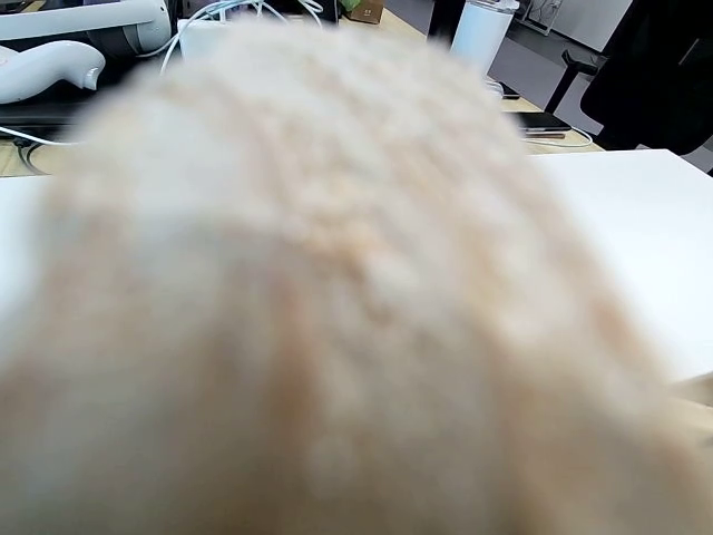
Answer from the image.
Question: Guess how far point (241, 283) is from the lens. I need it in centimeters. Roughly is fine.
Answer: Somewhere near 7 centimeters.

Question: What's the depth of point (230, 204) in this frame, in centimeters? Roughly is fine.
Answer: 9 centimeters.

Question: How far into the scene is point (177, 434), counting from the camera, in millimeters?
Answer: Close to 49 millimeters.

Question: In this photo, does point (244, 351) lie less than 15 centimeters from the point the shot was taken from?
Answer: Yes

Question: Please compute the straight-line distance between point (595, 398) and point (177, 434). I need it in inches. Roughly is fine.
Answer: About 4 inches, straight-line.

